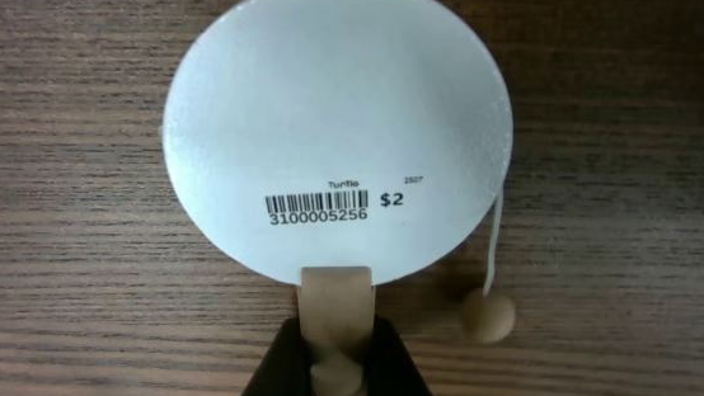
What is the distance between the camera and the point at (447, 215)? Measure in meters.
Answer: 0.067 m
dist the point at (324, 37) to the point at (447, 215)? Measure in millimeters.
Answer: 33 mm
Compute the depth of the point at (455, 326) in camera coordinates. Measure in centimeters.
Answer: 10.3 cm
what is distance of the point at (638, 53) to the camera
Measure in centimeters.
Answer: 7.4 cm
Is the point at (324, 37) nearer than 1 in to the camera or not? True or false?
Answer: false
